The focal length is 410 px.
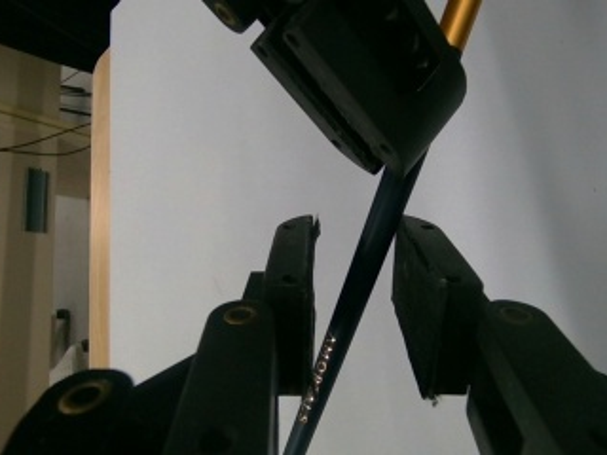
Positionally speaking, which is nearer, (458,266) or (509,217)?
(458,266)

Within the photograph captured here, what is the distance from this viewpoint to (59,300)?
1994 millimetres

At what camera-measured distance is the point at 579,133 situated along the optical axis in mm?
153

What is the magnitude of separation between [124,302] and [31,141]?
1.27 meters

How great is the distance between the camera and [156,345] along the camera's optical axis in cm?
33.3

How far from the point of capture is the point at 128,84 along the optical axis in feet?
1.38

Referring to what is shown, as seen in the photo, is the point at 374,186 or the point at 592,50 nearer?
the point at 592,50

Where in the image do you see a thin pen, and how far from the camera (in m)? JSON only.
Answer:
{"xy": [365, 275], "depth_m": 0.097}

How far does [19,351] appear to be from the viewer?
3.815 ft

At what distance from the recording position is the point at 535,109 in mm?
164

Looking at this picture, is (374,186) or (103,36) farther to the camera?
(103,36)

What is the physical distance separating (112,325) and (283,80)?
362 mm

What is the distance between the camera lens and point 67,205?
6.765 feet

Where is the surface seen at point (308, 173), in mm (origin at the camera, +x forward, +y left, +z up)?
(244, -3, 32)

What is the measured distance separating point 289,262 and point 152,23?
400 mm

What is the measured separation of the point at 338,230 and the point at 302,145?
0.06 m

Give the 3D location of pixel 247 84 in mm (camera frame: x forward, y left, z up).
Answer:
(291, 39, 101)

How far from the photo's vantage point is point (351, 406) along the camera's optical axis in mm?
208
